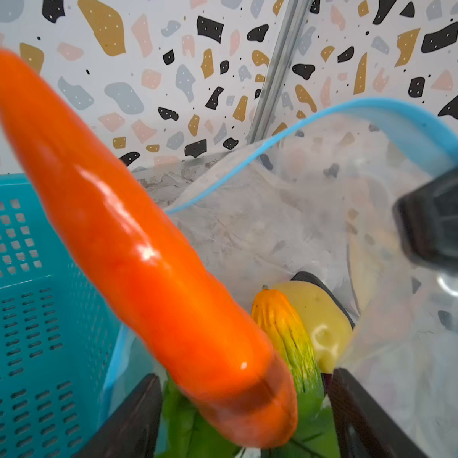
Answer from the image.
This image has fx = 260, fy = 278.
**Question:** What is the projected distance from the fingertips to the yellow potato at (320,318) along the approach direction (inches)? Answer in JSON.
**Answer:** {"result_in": 4.4}

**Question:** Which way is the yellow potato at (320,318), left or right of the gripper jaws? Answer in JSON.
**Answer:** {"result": "right"}

